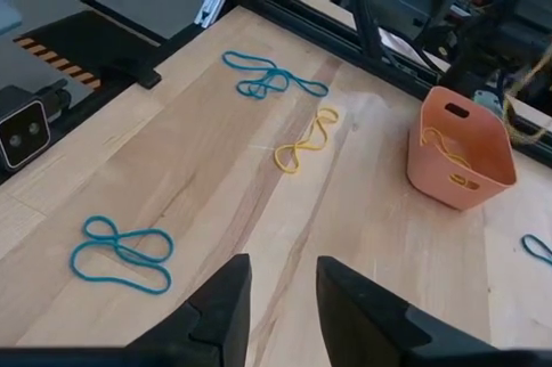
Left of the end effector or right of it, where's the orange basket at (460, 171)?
Right, judging by the image.
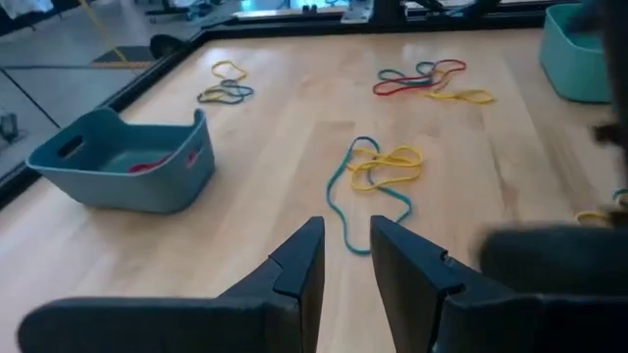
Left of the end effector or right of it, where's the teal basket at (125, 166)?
Left, judging by the image.
